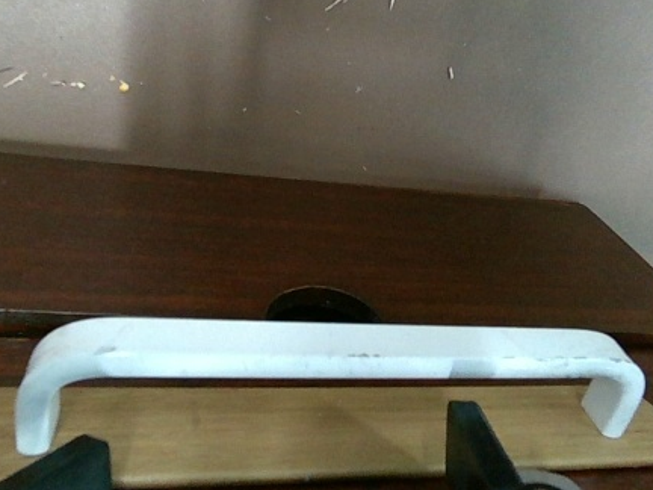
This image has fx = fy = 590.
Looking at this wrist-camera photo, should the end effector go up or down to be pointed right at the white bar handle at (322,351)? up
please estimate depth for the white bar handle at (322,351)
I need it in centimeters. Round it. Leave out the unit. 14
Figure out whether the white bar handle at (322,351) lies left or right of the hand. right
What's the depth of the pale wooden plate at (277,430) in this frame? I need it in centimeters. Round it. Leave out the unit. 15
